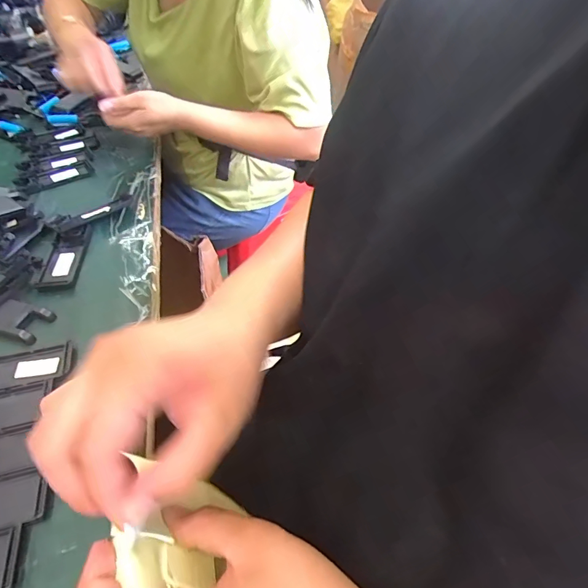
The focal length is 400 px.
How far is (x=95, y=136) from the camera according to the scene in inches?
26.77

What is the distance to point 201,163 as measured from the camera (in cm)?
82.6

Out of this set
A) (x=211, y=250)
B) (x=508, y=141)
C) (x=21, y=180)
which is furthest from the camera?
(x=211, y=250)

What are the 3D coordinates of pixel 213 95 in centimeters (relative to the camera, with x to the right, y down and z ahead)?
(-14.4, -35.4, 71.5)

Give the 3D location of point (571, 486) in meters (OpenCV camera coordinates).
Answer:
(0.101, 0.070, 0.147)

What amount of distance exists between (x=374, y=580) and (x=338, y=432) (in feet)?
0.290

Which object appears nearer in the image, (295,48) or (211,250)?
(295,48)

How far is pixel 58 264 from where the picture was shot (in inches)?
18.05

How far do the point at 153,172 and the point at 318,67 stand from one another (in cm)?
29.4

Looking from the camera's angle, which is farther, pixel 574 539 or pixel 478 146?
pixel 478 146

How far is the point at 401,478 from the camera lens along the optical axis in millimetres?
221

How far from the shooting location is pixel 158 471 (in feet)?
0.638

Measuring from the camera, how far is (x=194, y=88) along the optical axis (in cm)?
67.8

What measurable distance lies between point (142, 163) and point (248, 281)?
1.383ft

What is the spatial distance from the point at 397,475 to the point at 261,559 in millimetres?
84

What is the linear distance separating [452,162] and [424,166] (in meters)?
0.016

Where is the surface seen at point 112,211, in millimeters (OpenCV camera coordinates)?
(-231, -105, 511)

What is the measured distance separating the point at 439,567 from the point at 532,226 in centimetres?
16.9

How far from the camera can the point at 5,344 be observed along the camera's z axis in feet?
1.234

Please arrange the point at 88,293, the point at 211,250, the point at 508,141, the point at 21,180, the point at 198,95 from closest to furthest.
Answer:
the point at 508,141 → the point at 88,293 → the point at 21,180 → the point at 198,95 → the point at 211,250

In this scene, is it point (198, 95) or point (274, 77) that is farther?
point (198, 95)

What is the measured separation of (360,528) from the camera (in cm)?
25.3

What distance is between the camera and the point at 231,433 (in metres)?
0.217
